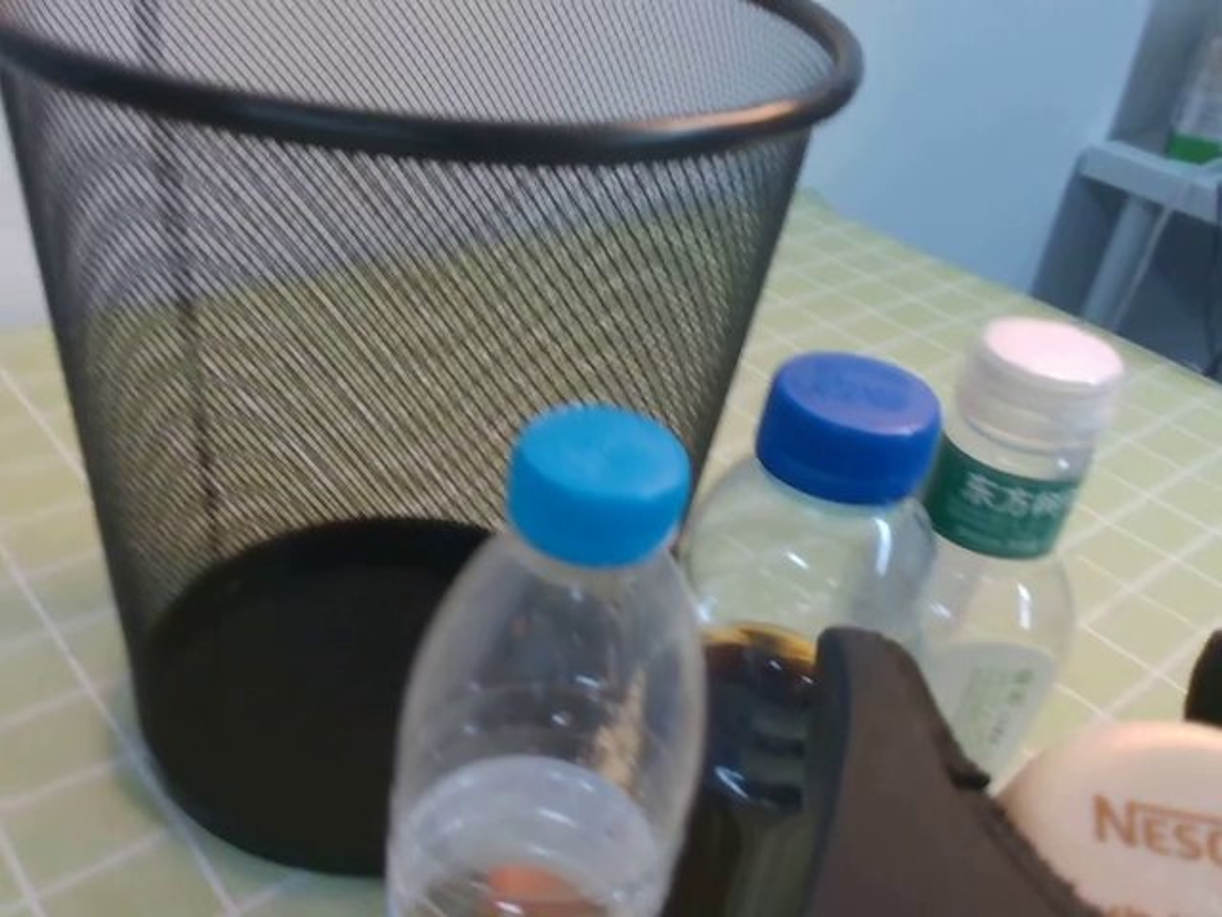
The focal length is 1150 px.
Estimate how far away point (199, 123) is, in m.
0.221
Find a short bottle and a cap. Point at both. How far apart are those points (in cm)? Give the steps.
Short bottle: pixel (554, 726), depth ≈ 22.2 cm
Cap: pixel (850, 425), depth ≈ 25.2 cm
Gap across the image ≈ 8.7 cm
Depth gap = 25.2 − 22.2 = 3.0 cm
Distance = √(gap across the image² + depth gap²) = √(8.7² + 3.0²) = 9.2 cm
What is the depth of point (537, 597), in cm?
21.0
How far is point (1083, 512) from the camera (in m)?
0.627
